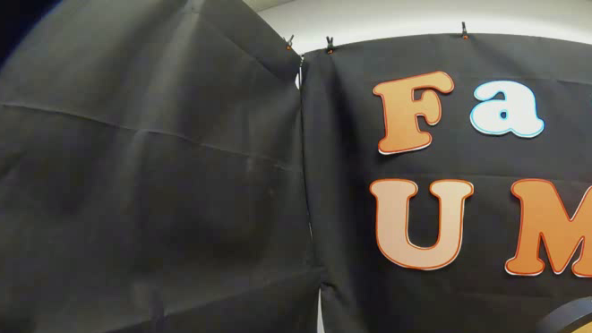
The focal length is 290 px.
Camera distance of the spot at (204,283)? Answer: 22.0in
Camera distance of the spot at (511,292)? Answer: 22.2in
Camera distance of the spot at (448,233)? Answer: 28.8in
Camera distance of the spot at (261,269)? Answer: 29.0in
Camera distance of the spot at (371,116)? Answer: 38.6in
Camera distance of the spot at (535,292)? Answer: 20.4in
